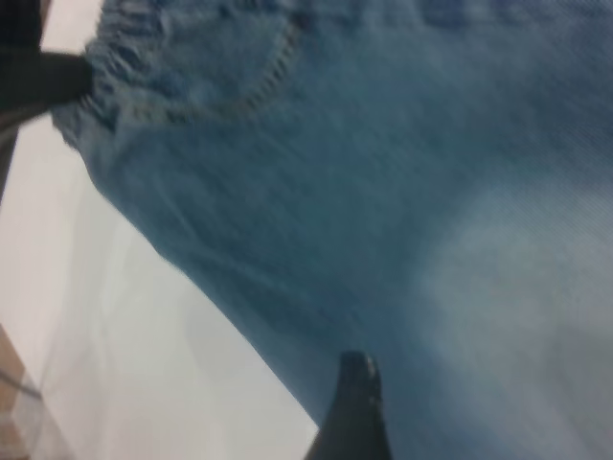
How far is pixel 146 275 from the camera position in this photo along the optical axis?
0.43 metres

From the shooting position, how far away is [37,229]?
0.58 m

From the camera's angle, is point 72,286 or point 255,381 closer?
point 255,381

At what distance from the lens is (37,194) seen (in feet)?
1.93

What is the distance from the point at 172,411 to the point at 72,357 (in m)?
0.15

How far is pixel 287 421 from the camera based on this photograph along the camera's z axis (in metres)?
0.32

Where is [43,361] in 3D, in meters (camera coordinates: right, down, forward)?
(-0.238, 0.117, 0.542)

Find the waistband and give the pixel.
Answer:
(130, 19)

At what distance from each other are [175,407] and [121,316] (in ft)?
0.32

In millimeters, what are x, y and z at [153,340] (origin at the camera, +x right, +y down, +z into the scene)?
(-106, 76, 421)

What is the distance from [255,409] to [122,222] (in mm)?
203

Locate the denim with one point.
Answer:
(402,211)

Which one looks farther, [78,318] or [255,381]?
[78,318]

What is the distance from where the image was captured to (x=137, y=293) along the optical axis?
0.44 m

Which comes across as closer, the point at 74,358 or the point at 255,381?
the point at 255,381

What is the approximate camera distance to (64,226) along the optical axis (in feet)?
1.77

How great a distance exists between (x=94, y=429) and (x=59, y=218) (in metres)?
0.20

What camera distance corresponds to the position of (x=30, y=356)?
567mm

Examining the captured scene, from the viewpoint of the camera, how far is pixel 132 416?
1.410 ft
